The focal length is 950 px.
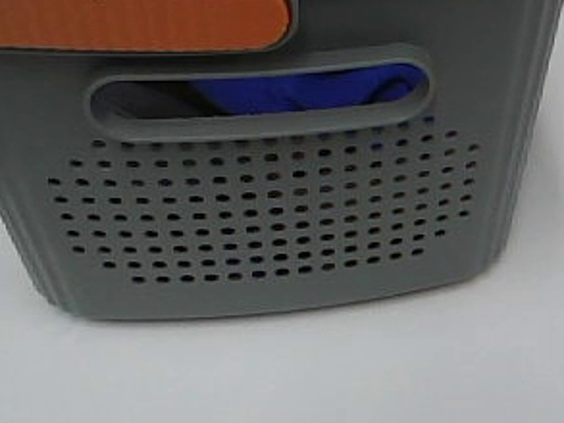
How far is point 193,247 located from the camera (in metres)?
0.409

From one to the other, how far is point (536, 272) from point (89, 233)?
214mm

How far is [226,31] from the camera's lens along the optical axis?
31.2cm

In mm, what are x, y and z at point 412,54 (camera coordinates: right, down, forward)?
(46, -55, 334)

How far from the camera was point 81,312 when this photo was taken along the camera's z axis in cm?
45.0

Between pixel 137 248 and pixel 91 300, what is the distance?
0.047 metres

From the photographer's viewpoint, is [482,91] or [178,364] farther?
[178,364]

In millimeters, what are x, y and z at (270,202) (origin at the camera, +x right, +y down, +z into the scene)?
(-5, -3, 389)

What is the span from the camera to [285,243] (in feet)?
1.349

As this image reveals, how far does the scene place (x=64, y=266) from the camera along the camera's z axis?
0.423 meters

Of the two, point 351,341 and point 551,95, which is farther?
point 551,95

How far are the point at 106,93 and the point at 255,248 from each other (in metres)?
0.099

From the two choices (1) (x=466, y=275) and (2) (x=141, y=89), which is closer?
(2) (x=141, y=89)

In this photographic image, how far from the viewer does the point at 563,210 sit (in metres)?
0.492

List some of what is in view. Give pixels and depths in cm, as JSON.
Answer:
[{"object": "orange handle", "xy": [70, 12], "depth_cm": 31.0}, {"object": "grey basket", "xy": [282, 206], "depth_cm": 39.1}]

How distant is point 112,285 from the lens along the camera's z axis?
431mm

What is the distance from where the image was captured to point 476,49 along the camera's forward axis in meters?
0.343

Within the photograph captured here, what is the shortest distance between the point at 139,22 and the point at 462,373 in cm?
21.6
